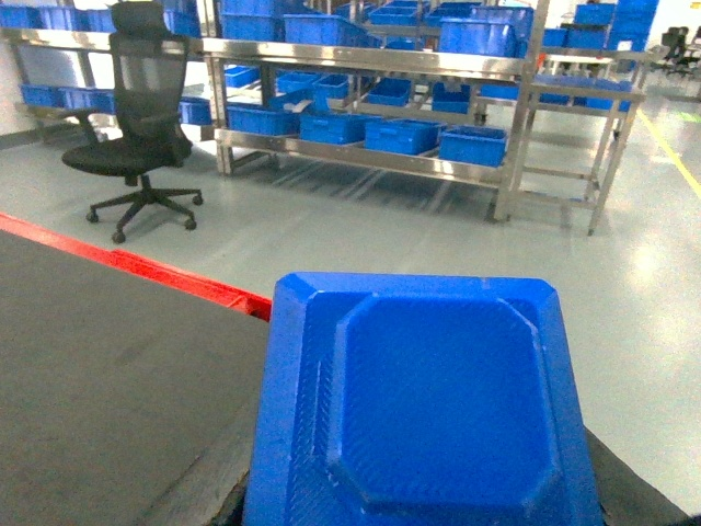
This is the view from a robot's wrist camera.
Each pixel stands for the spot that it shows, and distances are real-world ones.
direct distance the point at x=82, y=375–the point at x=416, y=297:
16.4 inches.
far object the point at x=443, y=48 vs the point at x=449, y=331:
The point at x=443, y=48.
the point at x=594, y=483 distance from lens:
2.5 inches.
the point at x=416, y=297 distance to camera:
2.6 inches.
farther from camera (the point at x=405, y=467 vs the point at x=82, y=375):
The point at x=82, y=375.
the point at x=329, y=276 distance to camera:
2.8 inches.
